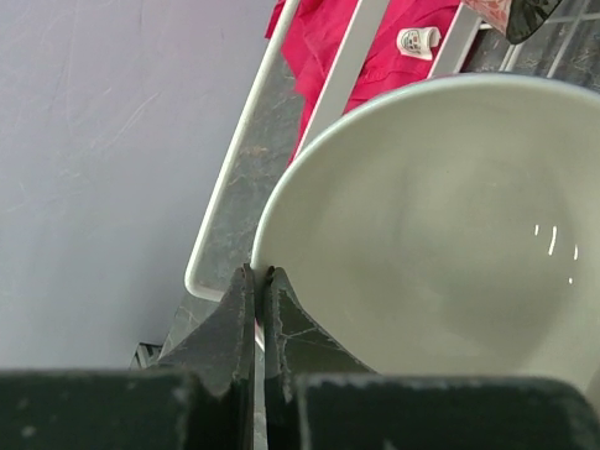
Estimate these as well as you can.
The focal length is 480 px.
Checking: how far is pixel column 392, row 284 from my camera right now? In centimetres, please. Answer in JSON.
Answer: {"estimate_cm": 16.8}
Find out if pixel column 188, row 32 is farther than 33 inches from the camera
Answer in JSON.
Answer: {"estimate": false}
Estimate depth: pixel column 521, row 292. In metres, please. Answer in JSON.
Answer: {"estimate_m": 0.161}
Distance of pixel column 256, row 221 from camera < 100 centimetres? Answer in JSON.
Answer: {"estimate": true}
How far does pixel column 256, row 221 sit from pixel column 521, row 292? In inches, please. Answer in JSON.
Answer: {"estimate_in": 13.3}
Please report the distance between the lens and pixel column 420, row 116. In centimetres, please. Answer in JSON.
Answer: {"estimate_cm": 13.7}
